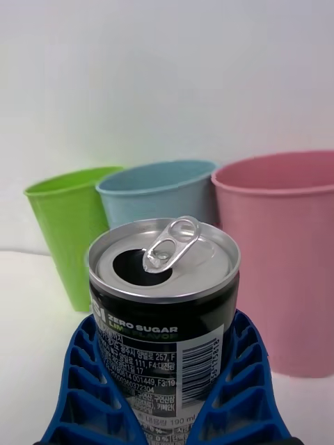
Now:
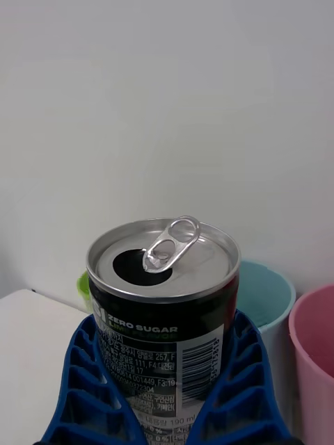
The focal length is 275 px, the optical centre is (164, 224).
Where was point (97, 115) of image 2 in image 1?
[36, 30]
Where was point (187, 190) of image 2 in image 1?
[129, 101]
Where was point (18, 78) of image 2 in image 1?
out of view
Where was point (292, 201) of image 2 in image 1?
[217, 98]
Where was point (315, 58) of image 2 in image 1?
out of view
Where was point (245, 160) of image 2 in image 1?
[177, 64]
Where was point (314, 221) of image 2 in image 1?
[235, 113]
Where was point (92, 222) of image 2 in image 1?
[39, 151]
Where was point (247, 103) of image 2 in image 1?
[176, 6]
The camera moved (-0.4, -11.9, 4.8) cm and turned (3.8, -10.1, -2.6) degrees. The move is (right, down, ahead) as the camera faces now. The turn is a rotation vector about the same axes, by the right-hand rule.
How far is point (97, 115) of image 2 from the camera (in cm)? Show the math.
Same point in image 1: (36, 30)
Lens distortion: too large to triangulate
Depth ≈ 45.2 cm
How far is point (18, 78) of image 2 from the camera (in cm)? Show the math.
Same point in image 1: out of view, so can't triangulate
Depth ≈ 52.6 cm
